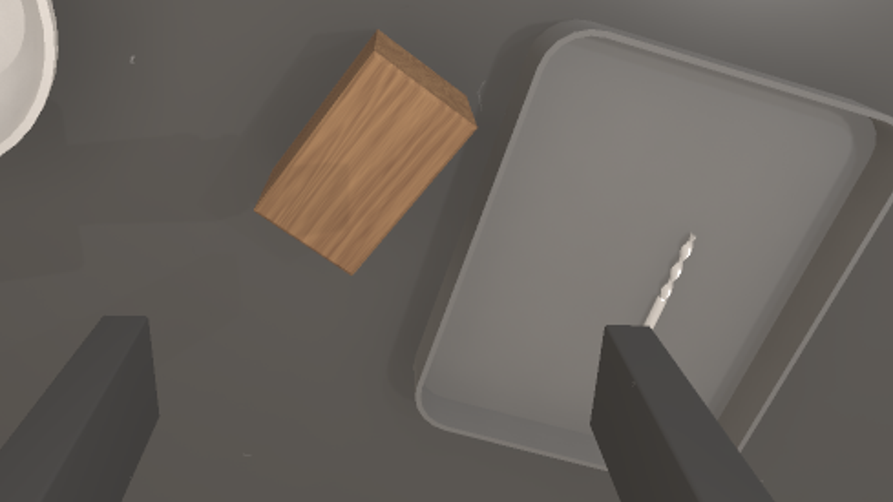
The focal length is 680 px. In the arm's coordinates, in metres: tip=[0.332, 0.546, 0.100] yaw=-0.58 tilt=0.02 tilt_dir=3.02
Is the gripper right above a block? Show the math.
Block: pixel (366, 154)
Going straight down, the gripper lands at: (385, 169)
Gap right in the image ≈ -0.006 m
Gap up in the image ≈ 0.006 m
Image right, in the arm's axes = (cos(yaw), sin(yaw)) = (cos(-0.58), sin(-0.58)) = (0.836, -0.548)
Image up, in the arm's axes = (-sin(yaw), cos(yaw)) = (0.548, 0.836)
Move = gap right × image right + gap up × image up = -0.006 × (0.836, -0.548) + 0.006 × (0.548, 0.836) = (-0.002, 0.008) m
New position = tip + move = (0.332, 0.546) + (-0.002, 0.008) = (0.330, 0.554) m
Length of the move = √((-0.002)² + 0.008²) = 0.008 m
Lined up (within 0.02 m)? 0.008 < 0.02, so yes
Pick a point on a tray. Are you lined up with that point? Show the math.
Tray: pixel (629, 218)
Going straight down, the gripper lands at: (385, 169)
Gap right in the image ≈ 0.091 m
Gap up in the image ≈ -0.031 m
Image right, in the arm's axes = (cos(yaw), sin(yaw)) = (cos(-0.58), sin(-0.58)) = (0.836, -0.548)
Image up, in the arm's axes = (-sin(yaw), cos(yaw)) = (0.548, 0.836)
Move = gap right × image right + gap up × image up = 0.091 × (0.836, -0.548) + (-0.031) × (0.548, 0.836) = (0.059, -0.076) m
New position = tip + move = (0.332, 0.546) + (0.059, -0.076) = (0.391, 0.470) m
Length of the move = √(0.059² + (-0.076)²) = 0.096 m
Lined up (within 0.02 m)? 0.096 ≥ 0.02, so no
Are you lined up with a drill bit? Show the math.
Drill bit: pixel (667, 287)
Going straight down, the gripper lands at: (385, 169)
Gap right in the image ≈ 0.108 m
Gap up in the image ≈ -0.059 m
Image right, in the arm's axes = (cos(yaw), sin(yaw)) = (cos(-0.58), sin(-0.58)) = (0.836, -0.548)
Image up, in the arm's axes = (-sin(yaw), cos(yaw)) = (0.548, 0.836)
Move = gap right × image right + gap up × image up = 0.108 × (0.836, -0.548) + (-0.059) × (0.548, 0.836) = (0.058, -0.109) m
New position = tip + move = (0.332, 0.546) + (0.058, -0.109) = (0.390, 0.437) m
Length of the move = √(0.058² + (-0.109)²) = 0.123 m
Lined up (within 0.02 m)? 0.123 ≥ 0.02, so no
